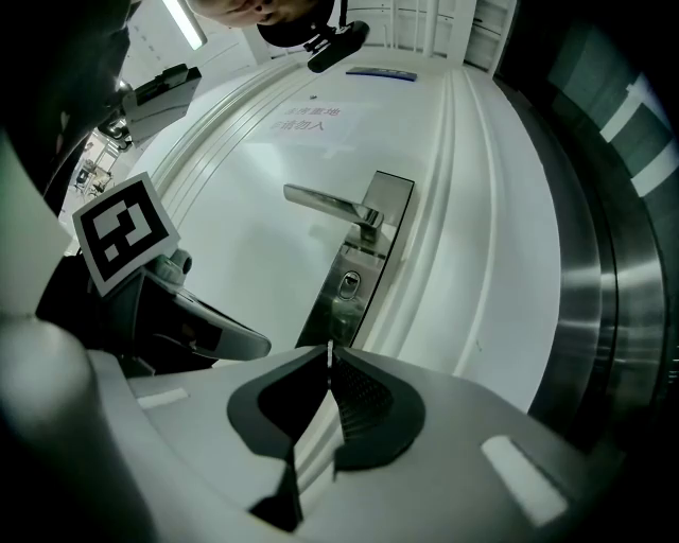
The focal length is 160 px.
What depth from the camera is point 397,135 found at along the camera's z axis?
0.284 metres

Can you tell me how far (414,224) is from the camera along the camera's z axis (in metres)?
0.226

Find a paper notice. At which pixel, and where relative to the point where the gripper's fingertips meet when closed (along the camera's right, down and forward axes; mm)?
[313,120], offset (-58, -446, 228)

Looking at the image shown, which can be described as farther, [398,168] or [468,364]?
[398,168]

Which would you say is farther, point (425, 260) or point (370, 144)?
point (370, 144)

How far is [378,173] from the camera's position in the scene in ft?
0.856

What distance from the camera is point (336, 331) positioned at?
0.661 feet

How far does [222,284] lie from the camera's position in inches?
10.10

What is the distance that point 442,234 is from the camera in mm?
188

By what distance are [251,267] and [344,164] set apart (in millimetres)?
256

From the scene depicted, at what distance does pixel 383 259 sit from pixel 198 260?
0.367 meters

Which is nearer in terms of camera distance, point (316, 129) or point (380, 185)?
point (380, 185)

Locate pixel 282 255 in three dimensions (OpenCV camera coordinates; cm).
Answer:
(-9.0, -2.0, 25.1)

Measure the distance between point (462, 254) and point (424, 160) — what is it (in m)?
0.213

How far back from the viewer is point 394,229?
226 mm

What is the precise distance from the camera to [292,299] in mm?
232

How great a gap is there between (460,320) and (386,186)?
23.1 cm

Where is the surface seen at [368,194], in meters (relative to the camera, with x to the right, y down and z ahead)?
(0.052, -0.123, 0.253)
